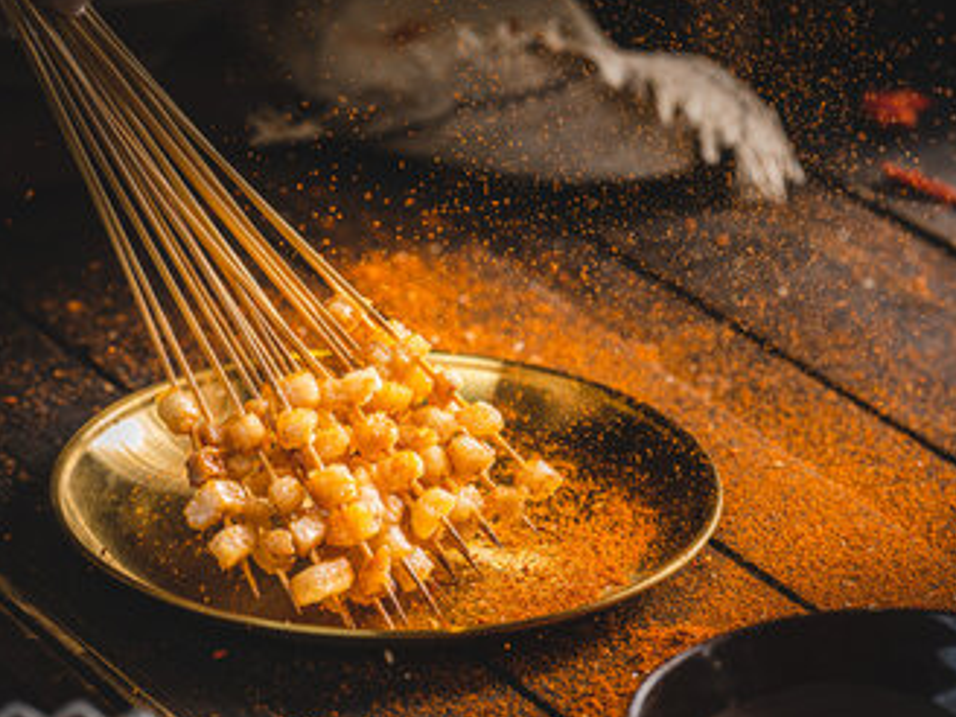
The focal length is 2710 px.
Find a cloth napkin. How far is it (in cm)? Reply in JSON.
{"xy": [502, 74], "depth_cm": 123.2}
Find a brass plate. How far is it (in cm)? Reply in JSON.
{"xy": [537, 412], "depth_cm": 97.3}
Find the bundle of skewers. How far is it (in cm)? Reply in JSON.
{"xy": [278, 357], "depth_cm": 94.3}
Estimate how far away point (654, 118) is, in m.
1.197
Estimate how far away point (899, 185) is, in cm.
116.8
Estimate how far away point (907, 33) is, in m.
1.340
